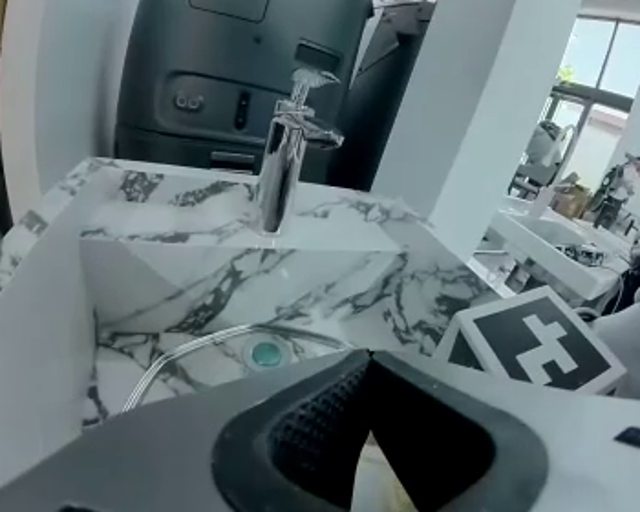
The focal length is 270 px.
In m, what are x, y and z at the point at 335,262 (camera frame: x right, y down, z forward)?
(0.019, 0.008, 0.350)

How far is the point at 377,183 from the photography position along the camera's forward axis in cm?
69.8

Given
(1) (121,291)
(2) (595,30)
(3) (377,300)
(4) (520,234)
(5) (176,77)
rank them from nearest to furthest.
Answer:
(1) (121,291), (3) (377,300), (5) (176,77), (4) (520,234), (2) (595,30)

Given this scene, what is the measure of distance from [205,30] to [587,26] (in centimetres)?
680.2

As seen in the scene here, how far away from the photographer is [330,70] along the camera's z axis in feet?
1.926

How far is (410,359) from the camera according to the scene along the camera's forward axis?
0.098 meters

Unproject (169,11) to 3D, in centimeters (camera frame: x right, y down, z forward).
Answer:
(-33.2, -47.8, 41.1)

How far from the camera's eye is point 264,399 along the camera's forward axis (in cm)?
7.6

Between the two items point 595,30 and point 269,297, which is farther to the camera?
point 595,30

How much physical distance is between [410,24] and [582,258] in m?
1.004

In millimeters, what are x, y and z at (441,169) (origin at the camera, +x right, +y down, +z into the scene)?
(234, -167, 482)

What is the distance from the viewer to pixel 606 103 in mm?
2903

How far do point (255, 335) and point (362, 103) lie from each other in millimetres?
942

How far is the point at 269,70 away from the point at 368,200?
0.398 m

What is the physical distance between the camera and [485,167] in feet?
1.573

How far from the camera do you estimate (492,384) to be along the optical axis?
7.2 cm

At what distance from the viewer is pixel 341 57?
57.9 centimetres

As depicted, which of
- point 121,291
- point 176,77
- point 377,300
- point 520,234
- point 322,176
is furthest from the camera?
point 322,176

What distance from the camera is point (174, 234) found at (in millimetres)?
280

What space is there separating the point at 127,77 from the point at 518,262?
103.7 cm

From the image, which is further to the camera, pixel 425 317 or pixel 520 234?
pixel 520 234

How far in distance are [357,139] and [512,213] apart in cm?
65.1
